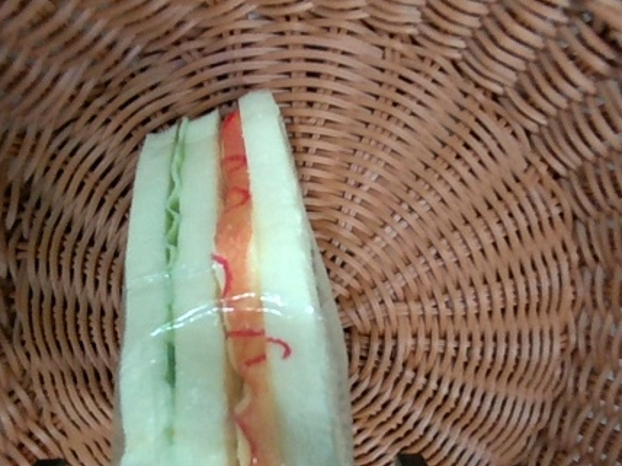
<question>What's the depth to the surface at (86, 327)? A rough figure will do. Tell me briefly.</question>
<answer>The camera is 21 cm from the surface at (86, 327).</answer>
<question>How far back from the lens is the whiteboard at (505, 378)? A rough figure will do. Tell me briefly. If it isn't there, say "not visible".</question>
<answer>not visible</answer>
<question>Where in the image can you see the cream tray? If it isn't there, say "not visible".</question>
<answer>not visible</answer>
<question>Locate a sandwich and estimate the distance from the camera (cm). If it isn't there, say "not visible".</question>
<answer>(234, 402), 12 cm</answer>
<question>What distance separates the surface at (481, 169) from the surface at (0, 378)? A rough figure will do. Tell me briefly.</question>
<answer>roughly 20 cm</answer>
